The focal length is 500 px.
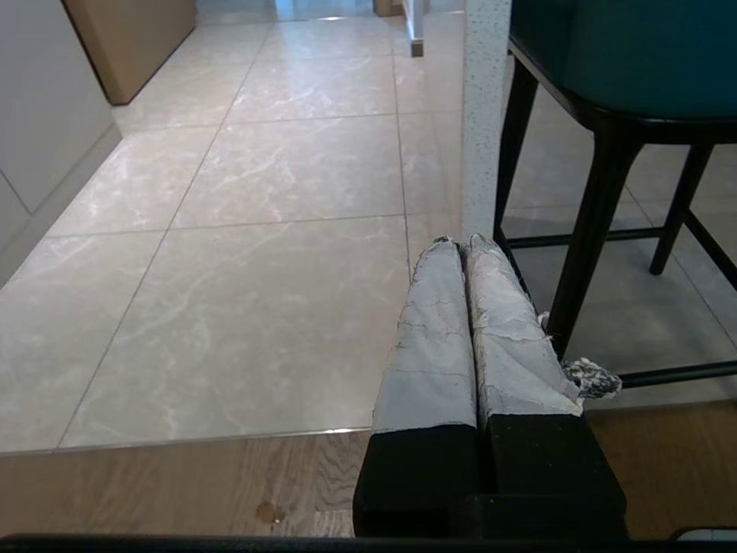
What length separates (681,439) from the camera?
780 millimetres

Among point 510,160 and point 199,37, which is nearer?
point 510,160

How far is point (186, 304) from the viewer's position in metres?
1.130

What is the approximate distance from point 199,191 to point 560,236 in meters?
1.019

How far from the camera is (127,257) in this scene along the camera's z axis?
127.8 cm

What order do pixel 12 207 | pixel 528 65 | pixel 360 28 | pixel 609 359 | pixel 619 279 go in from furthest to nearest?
pixel 360 28 → pixel 12 207 → pixel 619 279 → pixel 609 359 → pixel 528 65

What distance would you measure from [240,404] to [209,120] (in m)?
1.268

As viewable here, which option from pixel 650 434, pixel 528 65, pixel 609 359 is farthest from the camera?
pixel 609 359

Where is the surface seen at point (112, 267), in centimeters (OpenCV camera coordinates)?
(-61.0, -2.1, 125.2)

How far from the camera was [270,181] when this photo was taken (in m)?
1.498

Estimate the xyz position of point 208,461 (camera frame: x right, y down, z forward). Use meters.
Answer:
(-0.263, 0.306, 0.846)

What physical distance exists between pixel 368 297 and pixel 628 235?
561 mm

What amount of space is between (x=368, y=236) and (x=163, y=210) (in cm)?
59.1

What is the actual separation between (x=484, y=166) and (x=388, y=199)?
2.793ft

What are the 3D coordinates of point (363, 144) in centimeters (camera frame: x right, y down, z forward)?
(-1.3, -42.8, 162.3)

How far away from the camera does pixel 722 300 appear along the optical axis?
3.242ft

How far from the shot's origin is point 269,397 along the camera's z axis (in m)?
0.924

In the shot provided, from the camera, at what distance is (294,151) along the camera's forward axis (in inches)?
63.67

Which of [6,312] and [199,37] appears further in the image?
[199,37]

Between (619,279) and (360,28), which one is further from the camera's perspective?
(360,28)

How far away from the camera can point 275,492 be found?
0.793 metres

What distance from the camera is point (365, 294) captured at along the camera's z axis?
43.44 inches

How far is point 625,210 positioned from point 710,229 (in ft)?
0.677
